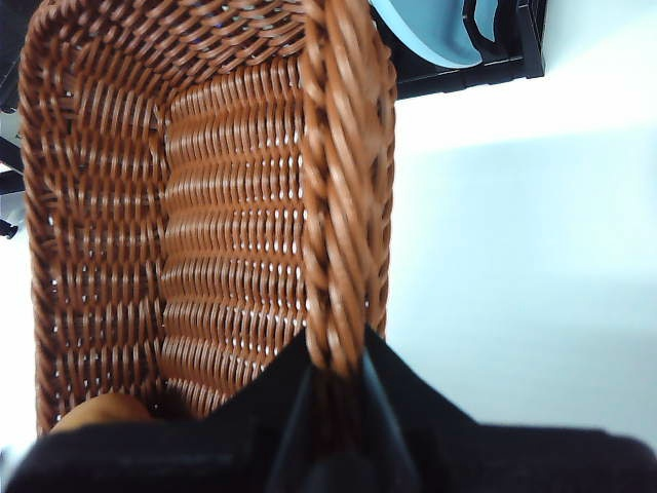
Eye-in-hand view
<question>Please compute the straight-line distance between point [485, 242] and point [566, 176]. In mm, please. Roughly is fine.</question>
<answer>83</answer>
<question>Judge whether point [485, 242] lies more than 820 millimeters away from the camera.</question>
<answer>No</answer>
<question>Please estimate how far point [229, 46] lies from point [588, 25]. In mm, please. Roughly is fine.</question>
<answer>379</answer>
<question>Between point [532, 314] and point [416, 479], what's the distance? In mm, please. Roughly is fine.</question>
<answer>299</answer>
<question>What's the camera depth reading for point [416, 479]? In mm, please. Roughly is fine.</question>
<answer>71</answer>
